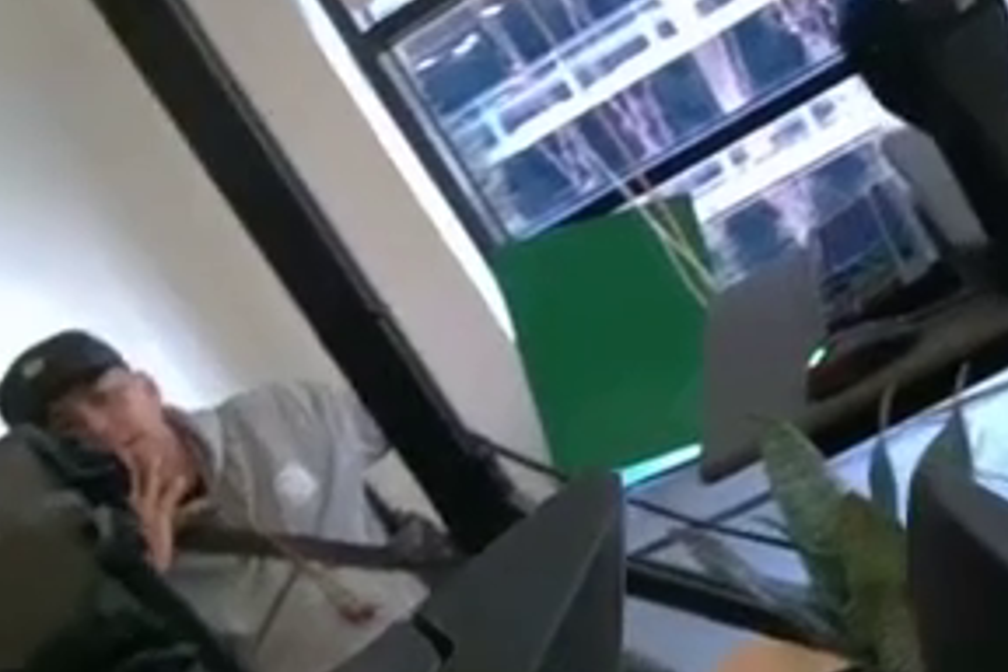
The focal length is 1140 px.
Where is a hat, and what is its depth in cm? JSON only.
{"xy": [75, 355], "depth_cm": 146.0}
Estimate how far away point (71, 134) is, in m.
3.358
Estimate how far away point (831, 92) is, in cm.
347.2
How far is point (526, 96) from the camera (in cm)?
355.8
